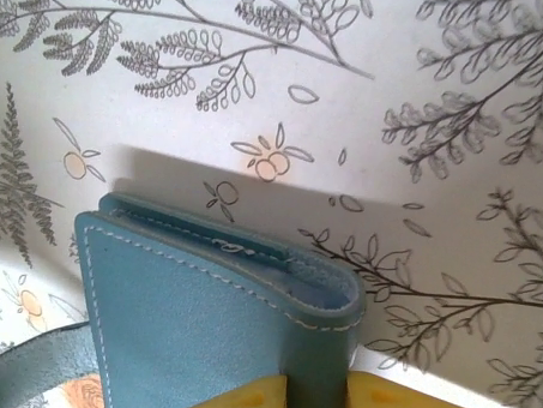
Question: quick q: the teal card holder at 193,307 farther from cam than point 43,377?
Answer: no

Question: Checking: how far is point 209,222 from my camera right now?
Answer: 111 mm

Question: distance camera point 404,306
Answer: 95 mm

